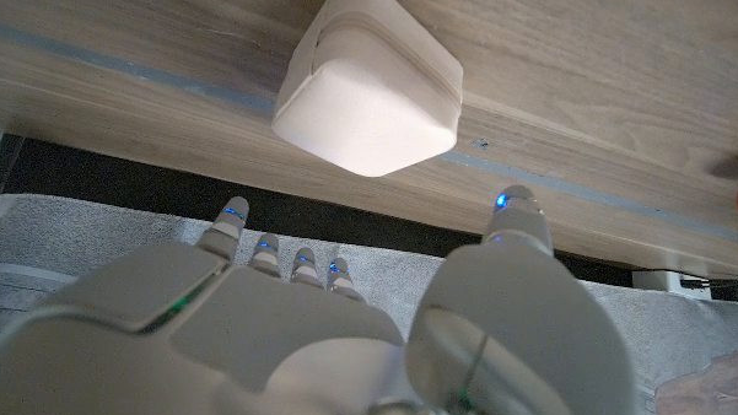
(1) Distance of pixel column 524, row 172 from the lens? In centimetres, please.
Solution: 29.6 centimetres.
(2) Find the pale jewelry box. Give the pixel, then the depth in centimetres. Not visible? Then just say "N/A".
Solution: column 370, row 81, 13.3 centimetres
